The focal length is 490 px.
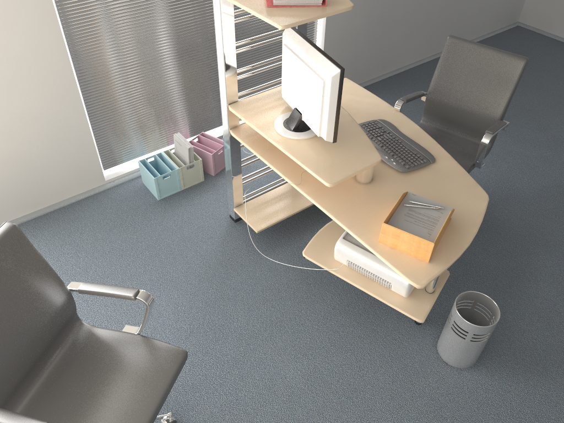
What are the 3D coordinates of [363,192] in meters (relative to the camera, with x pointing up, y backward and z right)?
(0.09, -2.36, 0.40)

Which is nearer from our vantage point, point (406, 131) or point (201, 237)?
point (406, 131)

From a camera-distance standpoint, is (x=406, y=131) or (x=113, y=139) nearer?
(x=406, y=131)

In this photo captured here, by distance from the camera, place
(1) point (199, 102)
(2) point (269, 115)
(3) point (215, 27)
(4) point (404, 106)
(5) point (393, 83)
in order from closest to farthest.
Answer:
(3) point (215, 27) < (2) point (269, 115) < (1) point (199, 102) < (4) point (404, 106) < (5) point (393, 83)

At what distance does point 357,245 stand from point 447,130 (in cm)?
119

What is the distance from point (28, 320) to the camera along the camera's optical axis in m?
1.75

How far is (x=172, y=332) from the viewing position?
8.58 ft

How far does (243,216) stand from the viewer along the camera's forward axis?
3086mm

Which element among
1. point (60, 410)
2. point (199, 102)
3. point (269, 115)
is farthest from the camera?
point (199, 102)

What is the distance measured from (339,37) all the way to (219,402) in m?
3.06

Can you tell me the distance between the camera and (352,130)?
97.4 inches

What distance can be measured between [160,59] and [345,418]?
8.14 ft

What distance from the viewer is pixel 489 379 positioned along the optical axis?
2445 mm

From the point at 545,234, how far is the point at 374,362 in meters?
1.57

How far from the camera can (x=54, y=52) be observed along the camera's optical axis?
9.07 ft

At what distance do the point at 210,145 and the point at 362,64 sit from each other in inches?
68.9

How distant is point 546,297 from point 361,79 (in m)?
2.60

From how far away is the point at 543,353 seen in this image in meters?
2.56

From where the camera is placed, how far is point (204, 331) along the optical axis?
8.60 feet

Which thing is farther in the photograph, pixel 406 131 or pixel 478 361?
pixel 406 131

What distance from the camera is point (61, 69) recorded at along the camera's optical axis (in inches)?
112

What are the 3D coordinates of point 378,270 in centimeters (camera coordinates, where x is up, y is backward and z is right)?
(-30, -244, 48)

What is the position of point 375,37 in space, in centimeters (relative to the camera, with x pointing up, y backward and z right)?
(156, -438, 84)
